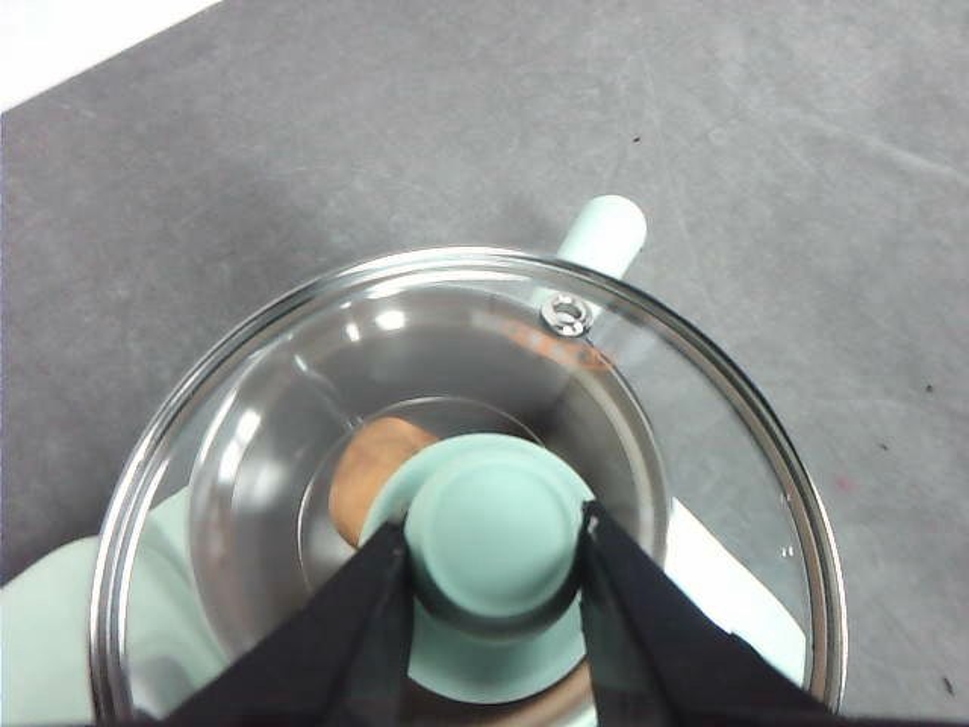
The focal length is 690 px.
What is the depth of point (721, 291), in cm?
43.0
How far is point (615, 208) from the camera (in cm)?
30.4
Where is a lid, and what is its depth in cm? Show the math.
Position in the image: (261, 470)
Endpoints: (119, 486), (804, 472)
Size in pixels = sqrt((804 - 119)^2 + (486 - 472)^2) = 685 px
Real size ≈ 15.4 cm
Distance from the camera = focal length * real size / size in pixels = 690 * 15.4 / 685 = 15.5 cm
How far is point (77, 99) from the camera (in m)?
0.456
